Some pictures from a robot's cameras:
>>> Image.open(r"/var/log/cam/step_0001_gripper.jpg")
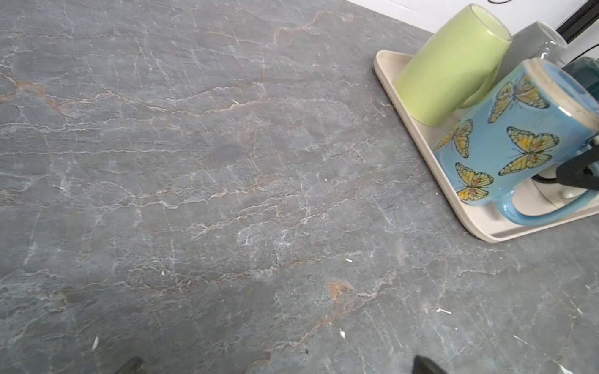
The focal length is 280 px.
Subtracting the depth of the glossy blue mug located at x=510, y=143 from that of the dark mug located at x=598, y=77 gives 0.099m.
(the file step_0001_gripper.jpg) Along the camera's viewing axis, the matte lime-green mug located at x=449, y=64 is 0.331m out.
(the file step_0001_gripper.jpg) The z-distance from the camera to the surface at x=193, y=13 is 0.306m.
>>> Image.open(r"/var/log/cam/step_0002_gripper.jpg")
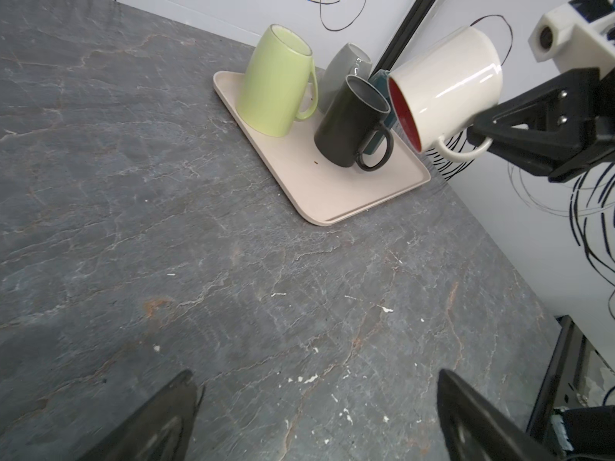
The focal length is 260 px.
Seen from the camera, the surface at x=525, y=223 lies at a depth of 0.543m.
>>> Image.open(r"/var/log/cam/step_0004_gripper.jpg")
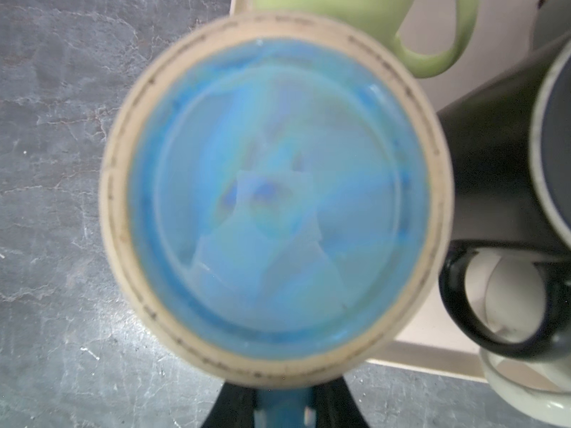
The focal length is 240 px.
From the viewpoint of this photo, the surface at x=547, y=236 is 0.076m away.
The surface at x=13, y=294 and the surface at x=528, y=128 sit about 0.300m from each other.
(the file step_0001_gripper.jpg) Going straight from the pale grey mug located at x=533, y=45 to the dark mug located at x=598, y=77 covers 0.083m.
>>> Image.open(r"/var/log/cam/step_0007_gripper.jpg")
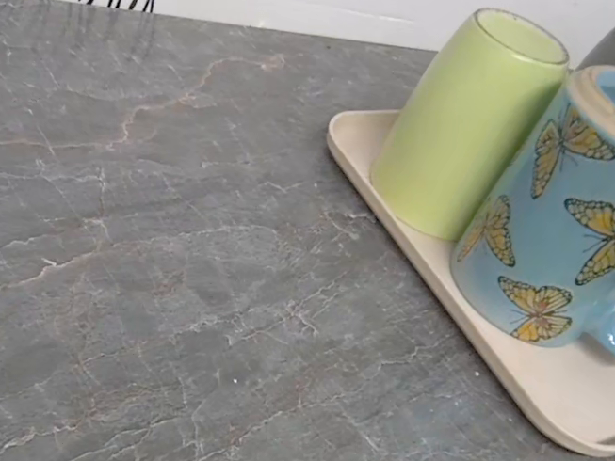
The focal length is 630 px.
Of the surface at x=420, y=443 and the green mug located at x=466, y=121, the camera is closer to the surface at x=420, y=443.
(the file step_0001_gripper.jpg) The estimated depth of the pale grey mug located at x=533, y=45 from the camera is 0.422m.
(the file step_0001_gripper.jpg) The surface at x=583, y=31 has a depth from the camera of 0.672m.
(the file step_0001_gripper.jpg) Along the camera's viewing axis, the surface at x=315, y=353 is 0.178m out.
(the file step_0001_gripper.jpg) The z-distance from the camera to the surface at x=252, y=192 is 0.221m.
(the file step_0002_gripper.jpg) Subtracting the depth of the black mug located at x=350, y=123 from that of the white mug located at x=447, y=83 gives -0.135m.
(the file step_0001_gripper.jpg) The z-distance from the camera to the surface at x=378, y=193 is 0.280m.
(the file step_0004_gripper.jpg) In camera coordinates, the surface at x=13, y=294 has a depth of 0.172m.
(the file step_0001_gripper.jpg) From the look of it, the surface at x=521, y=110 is 0.270m from the camera.
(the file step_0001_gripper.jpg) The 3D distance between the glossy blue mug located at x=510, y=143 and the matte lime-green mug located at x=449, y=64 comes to 0.106m.
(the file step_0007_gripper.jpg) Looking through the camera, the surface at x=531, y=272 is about 0.357m away.
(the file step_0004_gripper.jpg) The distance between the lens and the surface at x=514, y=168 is 0.077m.
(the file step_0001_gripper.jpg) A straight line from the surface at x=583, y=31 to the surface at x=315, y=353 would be 0.876m long.
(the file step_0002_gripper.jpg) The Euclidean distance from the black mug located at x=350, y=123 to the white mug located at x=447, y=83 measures 0.151m.
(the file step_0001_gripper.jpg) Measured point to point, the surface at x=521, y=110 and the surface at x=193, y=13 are 0.330m apart.
